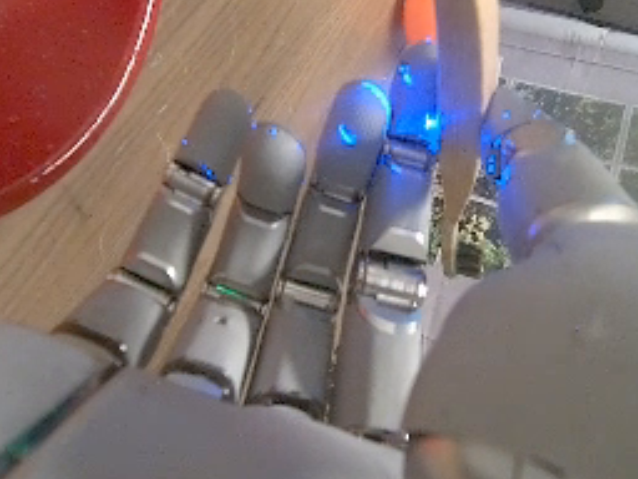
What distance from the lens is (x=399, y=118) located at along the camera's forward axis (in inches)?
5.01

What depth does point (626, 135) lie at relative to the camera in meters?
0.836

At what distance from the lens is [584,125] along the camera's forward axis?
0.865 metres

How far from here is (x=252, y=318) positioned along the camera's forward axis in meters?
0.119

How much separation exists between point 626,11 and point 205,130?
7.095 ft

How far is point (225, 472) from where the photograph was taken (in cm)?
6.3

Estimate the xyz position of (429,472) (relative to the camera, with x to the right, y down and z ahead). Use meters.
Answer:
(0.011, 0.021, 0.052)

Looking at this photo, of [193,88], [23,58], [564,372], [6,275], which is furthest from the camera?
[193,88]

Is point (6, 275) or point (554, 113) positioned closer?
point (6, 275)

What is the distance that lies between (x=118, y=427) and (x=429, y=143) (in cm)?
8.7

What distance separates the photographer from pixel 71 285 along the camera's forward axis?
28.3 centimetres

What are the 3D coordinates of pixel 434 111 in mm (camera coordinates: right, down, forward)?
(26, -26, 123)

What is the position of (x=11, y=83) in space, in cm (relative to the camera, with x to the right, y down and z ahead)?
(-9.9, -4.6, 19.6)

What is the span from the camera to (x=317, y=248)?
0.124m

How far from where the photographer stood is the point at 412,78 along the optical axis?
127 mm

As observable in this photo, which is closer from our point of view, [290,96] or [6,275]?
[6,275]

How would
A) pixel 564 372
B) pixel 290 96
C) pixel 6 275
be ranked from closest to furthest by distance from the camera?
pixel 564 372 < pixel 6 275 < pixel 290 96

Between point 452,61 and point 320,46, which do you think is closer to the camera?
point 452,61

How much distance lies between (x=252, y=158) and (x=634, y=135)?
87.9 cm

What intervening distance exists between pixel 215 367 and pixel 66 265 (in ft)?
0.635

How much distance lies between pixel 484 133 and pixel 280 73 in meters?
0.300

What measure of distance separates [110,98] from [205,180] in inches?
3.59

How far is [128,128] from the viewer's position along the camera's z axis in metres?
0.286
